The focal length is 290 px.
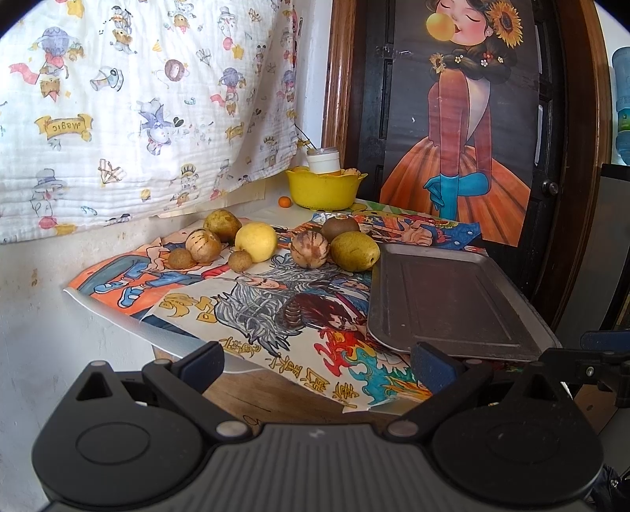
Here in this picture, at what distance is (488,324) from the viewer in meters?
0.280

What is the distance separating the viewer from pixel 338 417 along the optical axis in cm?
17.8

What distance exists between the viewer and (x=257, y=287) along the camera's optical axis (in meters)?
0.316

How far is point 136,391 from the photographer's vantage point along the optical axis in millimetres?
79

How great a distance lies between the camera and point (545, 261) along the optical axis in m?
0.927

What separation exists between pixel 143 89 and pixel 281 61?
1.491 feet

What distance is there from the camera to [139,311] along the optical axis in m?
0.233

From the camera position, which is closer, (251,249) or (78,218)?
(78,218)

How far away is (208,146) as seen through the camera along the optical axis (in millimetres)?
398

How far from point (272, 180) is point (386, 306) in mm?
556

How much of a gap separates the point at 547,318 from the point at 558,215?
1.326 feet

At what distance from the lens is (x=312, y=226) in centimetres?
59.1

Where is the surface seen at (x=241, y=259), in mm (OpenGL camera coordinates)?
(-94, 17, -353)

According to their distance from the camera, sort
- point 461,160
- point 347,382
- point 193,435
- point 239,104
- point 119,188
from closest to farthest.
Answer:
point 193,435, point 347,382, point 119,188, point 239,104, point 461,160

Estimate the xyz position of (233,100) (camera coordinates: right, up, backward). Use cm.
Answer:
(-14.3, 29.2, -41.5)

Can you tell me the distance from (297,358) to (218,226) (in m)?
0.306

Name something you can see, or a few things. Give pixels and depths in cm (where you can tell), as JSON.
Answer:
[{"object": "kiwi", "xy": [340, 227]}, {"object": "tiny orange", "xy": [284, 202], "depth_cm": 74.6}, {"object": "bare grey metal tray", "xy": [453, 303], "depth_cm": 32.4}, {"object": "yellow bowl", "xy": [324, 189], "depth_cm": 68.9}, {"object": "green pear", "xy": [355, 251], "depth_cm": 36.7}, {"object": "striped brown fruit", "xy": [309, 249], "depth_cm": 36.7}]

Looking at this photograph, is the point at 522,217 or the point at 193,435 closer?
the point at 193,435
